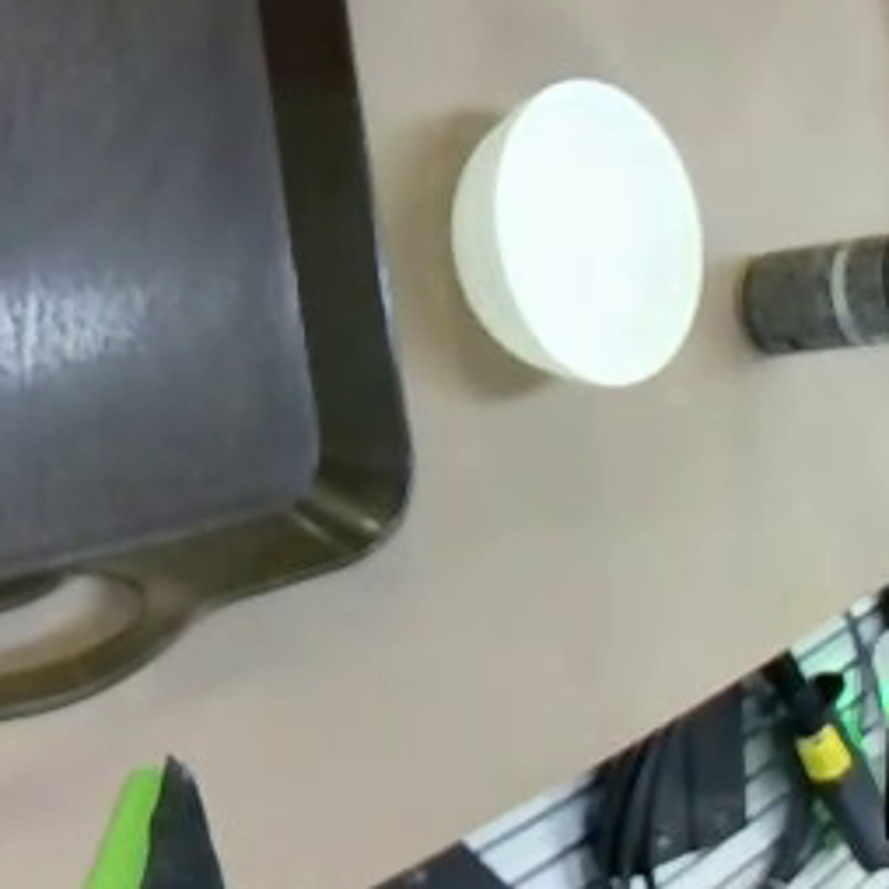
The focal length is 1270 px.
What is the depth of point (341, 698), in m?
0.410
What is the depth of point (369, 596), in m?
0.423
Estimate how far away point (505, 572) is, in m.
0.469
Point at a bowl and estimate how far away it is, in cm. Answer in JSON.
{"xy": [575, 201], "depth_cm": 44.9}
